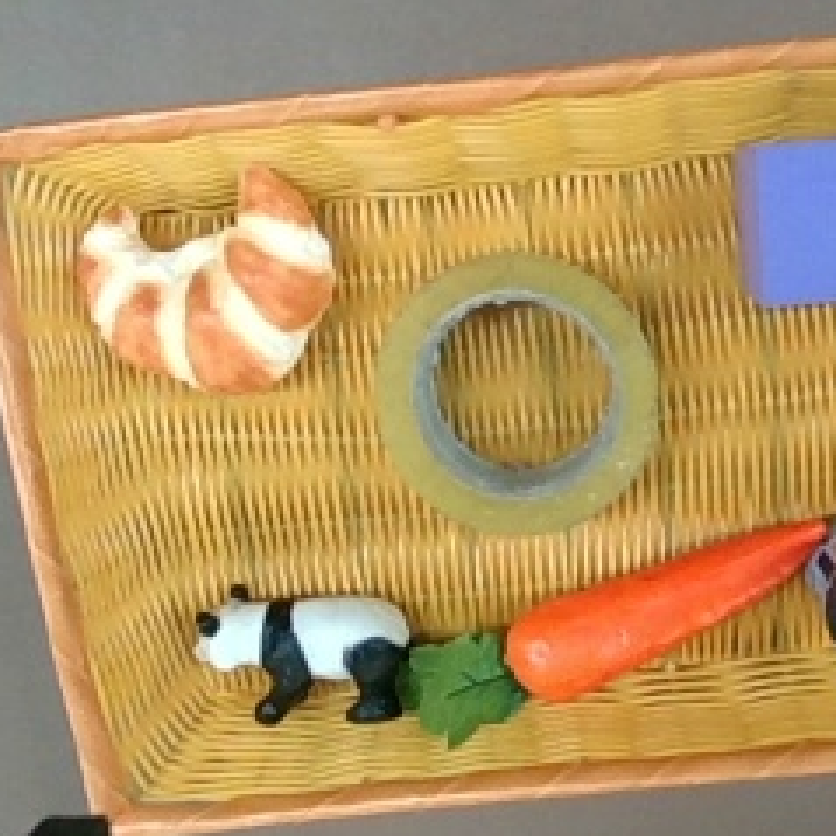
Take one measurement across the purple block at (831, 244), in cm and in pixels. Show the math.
Actual size ~ 6.1 cm
Opposite edges: (825, 139), (835, 304)
Size in pixels = sqrt((835 - 825)**2 + (304 - 139)**2) = 165 px
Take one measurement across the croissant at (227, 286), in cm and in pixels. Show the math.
Actual size ~ 9.5 cm
Opposite edges: (100, 327), (330, 254)
Size in pixels = sqrt((330 - 100)**2 + (327 - 254)**2) = 241 px
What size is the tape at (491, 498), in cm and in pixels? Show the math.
Actual size ~ 10.9 cm
Opposite edges: (376, 395), (655, 395)
Size in pixels = 655 - 376 = 279 px
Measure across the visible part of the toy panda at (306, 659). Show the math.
Actual size ~ 8.6 cm
Opposite edges: (198, 648), (400, 669)
Size in pixels = sqrt((400 - 198)**2 + (669 - 648)**2) = 203 px
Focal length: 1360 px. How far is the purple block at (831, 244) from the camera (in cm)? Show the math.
Depth = focal length * actual size / size in pixels = 1360 * 6.1 / 165 = 50.3 cm
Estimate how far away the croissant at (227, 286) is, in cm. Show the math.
Depth = focal length * actual size / size in pixels = 1360 * 9.5 / 241 = 53.6 cm
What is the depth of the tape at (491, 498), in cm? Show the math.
Depth = focal length * actual size / size in pixels = 1360 * 10.9 / 279 = 53.1 cm
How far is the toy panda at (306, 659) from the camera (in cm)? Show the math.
Depth = focal length * actual size / size in pixels = 1360 * 8.6 / 203 = 57.6 cm
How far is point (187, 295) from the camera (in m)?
0.53
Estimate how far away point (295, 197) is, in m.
0.54
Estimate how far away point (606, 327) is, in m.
0.52
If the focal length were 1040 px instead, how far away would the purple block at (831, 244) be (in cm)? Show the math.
Depth = focal length * actual size / size in pixels = 1040 * 6.1 / 165 = 38.4 cm
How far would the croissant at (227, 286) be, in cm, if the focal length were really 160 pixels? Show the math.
Depth = focal length * actual size / size in pixels = 160 * 9.5 / 241 = 6.3 cm
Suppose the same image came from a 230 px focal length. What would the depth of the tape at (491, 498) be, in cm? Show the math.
Depth = focal length * actual size / size in pixels = 230 * 10.9 / 279 = 9.0 cm
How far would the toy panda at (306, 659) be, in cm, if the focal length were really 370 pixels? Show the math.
Depth = focal length * actual size / size in pixels = 370 * 8.6 / 203 = 15.7 cm
